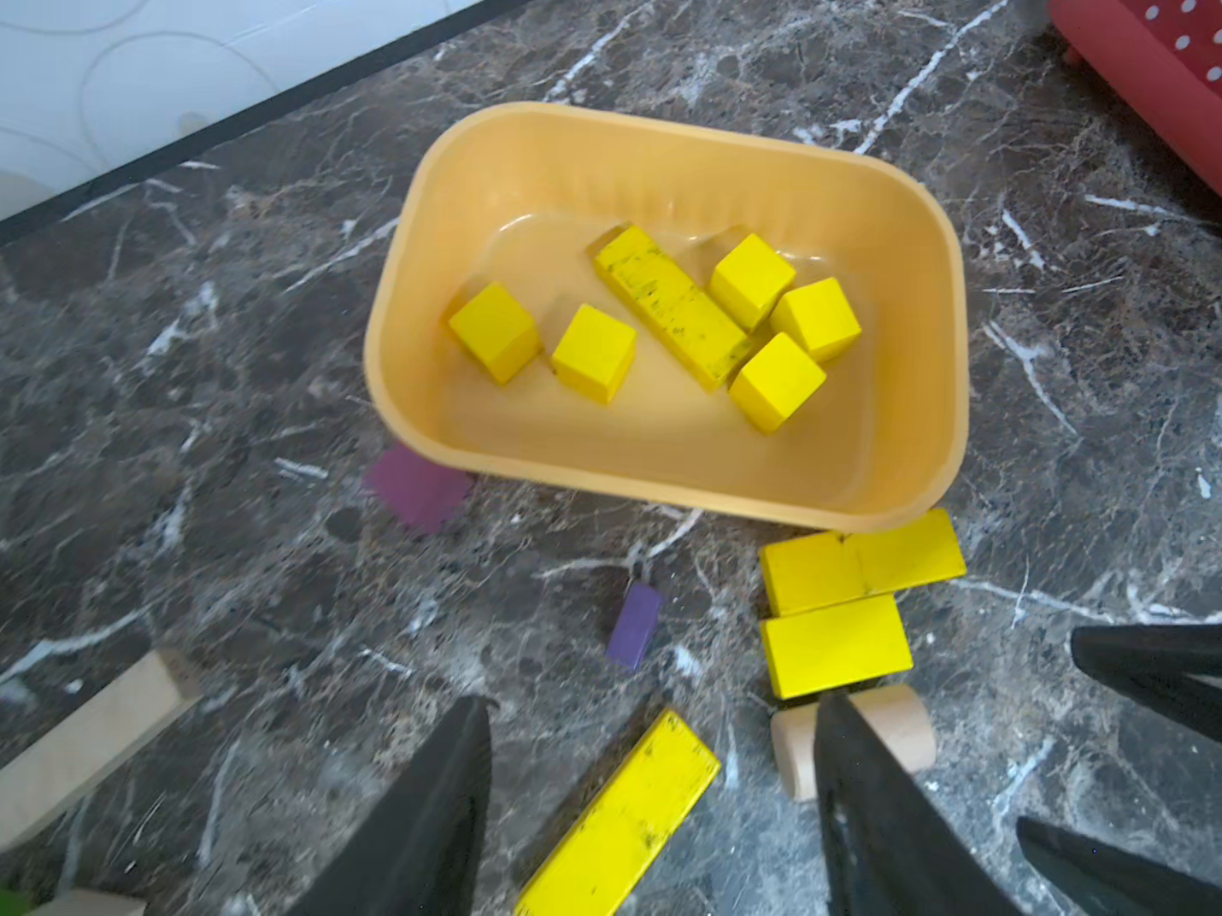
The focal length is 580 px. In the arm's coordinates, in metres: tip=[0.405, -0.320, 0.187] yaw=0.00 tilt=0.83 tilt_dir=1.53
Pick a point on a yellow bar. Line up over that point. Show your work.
Yellow bar: at (597, 864)
Where the gripper would land: (633, 668)
Offset right in the picture ≈ -0.013 m
Offset up in the picture ≈ -0.065 m
Picture right, in the arm's axes = (cos(yaw), sin(yaw)) = (cos(0.00), sin(0.00)) = (1.000, 0.000)
Picture up, in the arm's axes = (-sin(yaw), cos(yaw)) = (0.000, 1.000)
Move = offset right * picture right + offset up * picture up = -0.013 * (1.000, 0.000) + (-0.065) * (0.000, 1.000) = (-0.013, -0.065) m
Goal = tip + move = (0.405, -0.320) + (-0.013, -0.065) = (0.392, -0.385) m
Length of the move = sqrt((-0.013)^2 + (-0.065)^2) = 0.066 m
Already lined up (within 0.02 m)? 0.066 >= 0.02, so no
